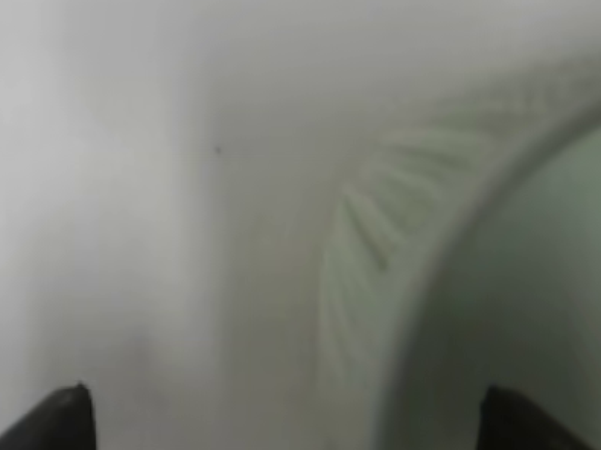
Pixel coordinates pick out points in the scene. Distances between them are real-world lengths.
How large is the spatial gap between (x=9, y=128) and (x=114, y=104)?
0.94 inches

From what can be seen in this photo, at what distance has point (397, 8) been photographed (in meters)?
0.176

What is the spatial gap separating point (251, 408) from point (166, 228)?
0.051 m

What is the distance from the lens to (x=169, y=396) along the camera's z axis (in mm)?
185

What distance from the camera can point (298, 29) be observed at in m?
0.173

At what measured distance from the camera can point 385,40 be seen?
17.7cm

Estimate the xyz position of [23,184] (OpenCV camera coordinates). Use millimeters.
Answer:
(-63, -9, 170)

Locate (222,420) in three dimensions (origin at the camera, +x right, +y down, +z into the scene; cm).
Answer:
(-2.0, 5.0, 18.9)

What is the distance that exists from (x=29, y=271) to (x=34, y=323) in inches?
0.50

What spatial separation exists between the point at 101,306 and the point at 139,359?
0.016 meters

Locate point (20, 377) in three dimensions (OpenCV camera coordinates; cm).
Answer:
(-6.8, 3.7, 17.8)

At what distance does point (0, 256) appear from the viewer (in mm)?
172

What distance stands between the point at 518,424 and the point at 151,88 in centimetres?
10.9

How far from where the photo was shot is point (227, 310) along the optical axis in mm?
183

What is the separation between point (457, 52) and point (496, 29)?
0.011m

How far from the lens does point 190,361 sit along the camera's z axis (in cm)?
18.4

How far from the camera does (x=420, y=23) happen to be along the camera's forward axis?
0.177 metres

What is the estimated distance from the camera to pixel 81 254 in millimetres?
175
